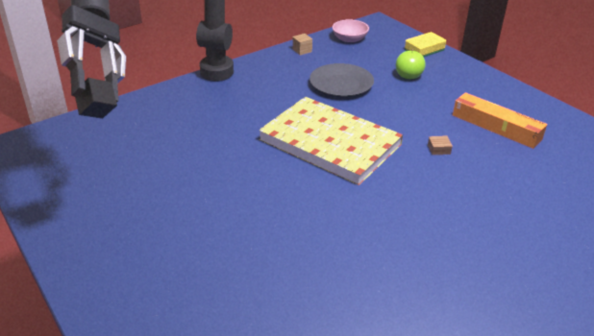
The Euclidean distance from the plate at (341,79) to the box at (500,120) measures 0.38m.
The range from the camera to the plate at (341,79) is 1.51m.
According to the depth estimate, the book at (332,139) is 1.27m from the camera.
